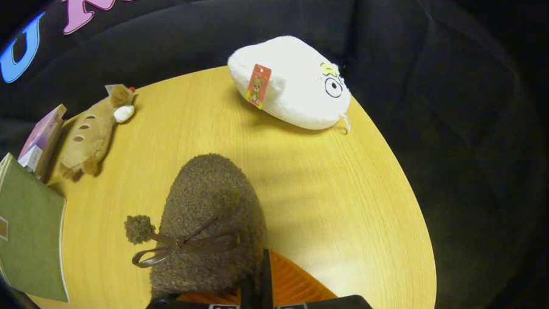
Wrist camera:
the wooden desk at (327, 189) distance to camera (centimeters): 24.9
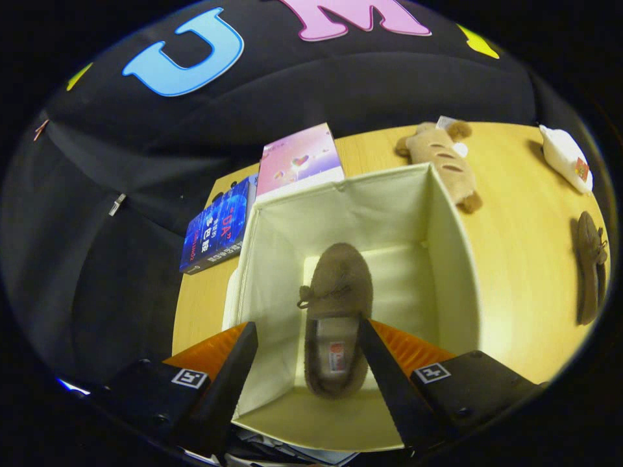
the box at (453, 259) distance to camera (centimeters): 15.8
